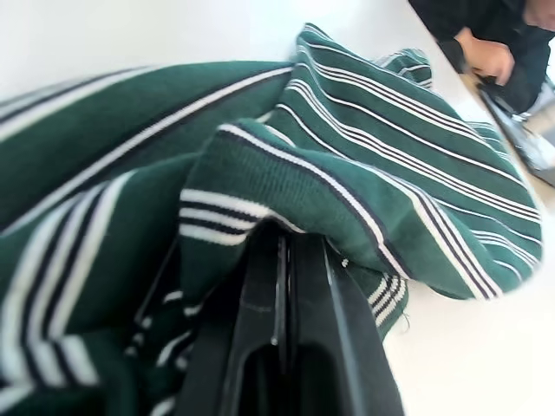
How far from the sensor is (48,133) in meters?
0.093

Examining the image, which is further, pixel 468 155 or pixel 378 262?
pixel 468 155

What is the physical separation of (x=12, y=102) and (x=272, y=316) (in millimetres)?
131

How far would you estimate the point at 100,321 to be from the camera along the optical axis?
0.079 meters

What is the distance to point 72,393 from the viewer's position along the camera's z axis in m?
0.071

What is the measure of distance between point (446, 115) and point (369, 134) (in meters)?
0.055

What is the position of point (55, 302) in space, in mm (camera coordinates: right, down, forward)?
(-63, 24, 73)

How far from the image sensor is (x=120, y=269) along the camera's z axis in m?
0.078

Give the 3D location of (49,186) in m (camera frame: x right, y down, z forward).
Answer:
(-0.078, -0.010, 0.089)

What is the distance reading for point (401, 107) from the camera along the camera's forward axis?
162 mm

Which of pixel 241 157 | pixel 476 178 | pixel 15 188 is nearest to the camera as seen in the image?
pixel 241 157

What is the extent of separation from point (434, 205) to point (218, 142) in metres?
0.071

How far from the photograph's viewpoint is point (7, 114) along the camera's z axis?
9.1 cm

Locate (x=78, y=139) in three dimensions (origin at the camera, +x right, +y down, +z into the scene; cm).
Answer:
(-7.4, -2.8, 9.6)

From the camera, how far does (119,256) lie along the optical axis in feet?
0.254

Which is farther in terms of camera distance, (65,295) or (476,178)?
(476,178)

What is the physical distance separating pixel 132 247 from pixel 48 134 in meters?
0.056

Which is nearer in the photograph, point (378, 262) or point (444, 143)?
point (378, 262)

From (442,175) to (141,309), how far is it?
169mm

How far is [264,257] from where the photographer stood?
0.067 meters

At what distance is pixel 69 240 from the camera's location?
7.5cm

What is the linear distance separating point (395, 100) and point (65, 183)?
0.563ft

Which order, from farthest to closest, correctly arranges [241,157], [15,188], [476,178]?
[476,178] → [15,188] → [241,157]
